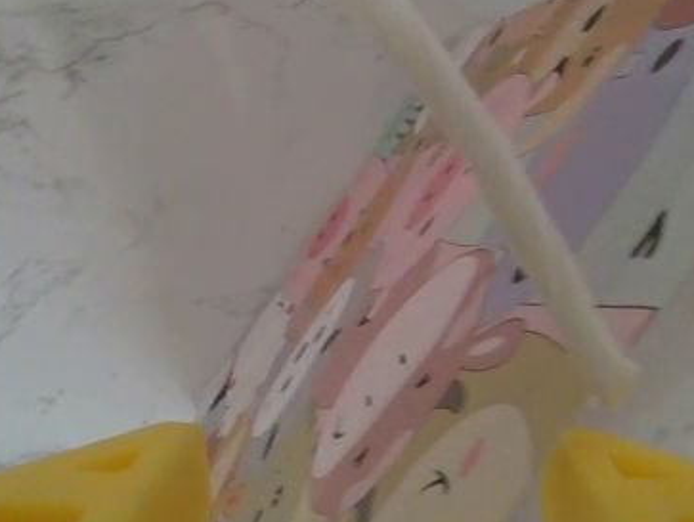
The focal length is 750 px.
The depth of the spot at column 350, row 54 is 323 mm.
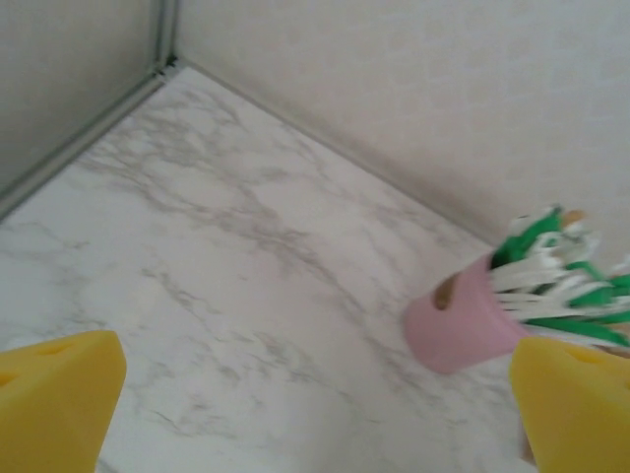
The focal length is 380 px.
The depth of the spot at column 505, row 402 is 509 mm.
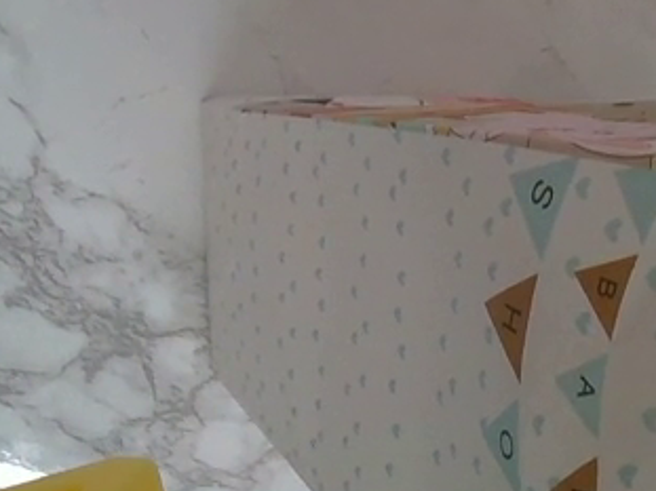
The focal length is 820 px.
The depth of the spot at column 315, row 365 is 230 mm.
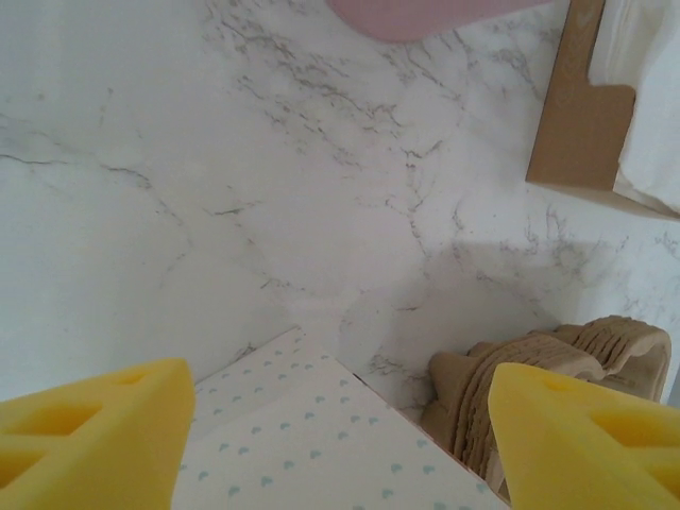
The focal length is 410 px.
The depth of the spot at column 183, row 379 is 90 mm.
